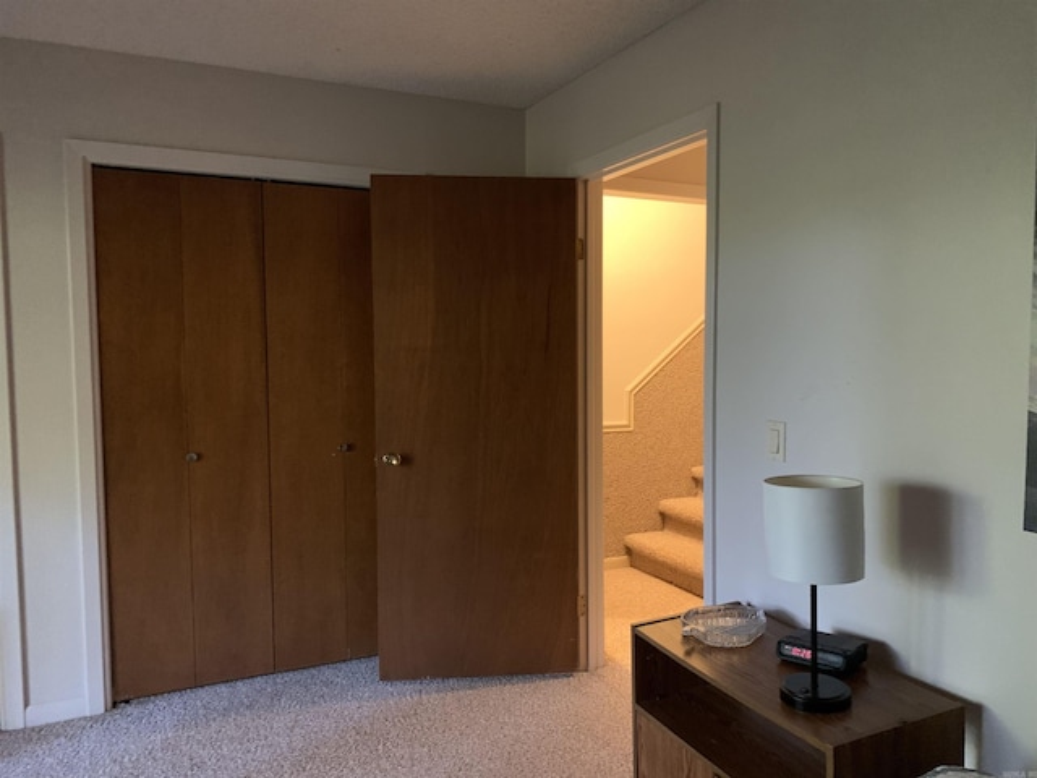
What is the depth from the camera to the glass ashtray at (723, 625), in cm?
188.0
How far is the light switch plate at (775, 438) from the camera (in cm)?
194.8
